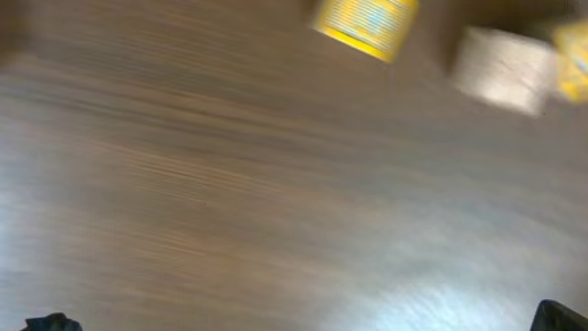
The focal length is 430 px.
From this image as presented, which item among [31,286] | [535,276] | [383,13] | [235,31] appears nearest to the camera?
[383,13]

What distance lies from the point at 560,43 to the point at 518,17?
0.104 ft

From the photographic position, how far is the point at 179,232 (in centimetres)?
25.4

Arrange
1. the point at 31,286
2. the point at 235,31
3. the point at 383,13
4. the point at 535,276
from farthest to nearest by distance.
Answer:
1. the point at 535,276
2. the point at 31,286
3. the point at 235,31
4. the point at 383,13

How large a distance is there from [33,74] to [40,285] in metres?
0.129

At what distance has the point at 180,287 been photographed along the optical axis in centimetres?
26.7

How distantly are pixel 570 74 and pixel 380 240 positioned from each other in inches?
5.23

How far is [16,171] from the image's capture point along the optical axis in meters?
0.234

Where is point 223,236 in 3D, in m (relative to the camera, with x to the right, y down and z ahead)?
(-0.043, 0.043, 0.257)

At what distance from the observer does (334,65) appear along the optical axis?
0.228m

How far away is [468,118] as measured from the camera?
0.243 metres

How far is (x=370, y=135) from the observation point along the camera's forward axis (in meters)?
0.242

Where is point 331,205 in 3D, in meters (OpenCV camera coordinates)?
(0.022, 0.024, 0.255)

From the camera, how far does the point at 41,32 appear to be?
21.3cm

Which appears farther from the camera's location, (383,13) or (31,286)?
(31,286)

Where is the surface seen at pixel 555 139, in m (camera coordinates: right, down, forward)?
(0.153, -0.015, 0.251)

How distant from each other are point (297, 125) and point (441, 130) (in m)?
0.082

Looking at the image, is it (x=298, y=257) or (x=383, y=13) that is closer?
(x=383, y=13)

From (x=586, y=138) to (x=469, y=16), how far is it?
10.5 centimetres

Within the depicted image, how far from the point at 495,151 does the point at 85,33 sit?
231 mm

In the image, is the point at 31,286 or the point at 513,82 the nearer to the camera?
the point at 513,82

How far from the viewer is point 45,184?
0.238 metres

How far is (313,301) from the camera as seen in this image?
277 millimetres
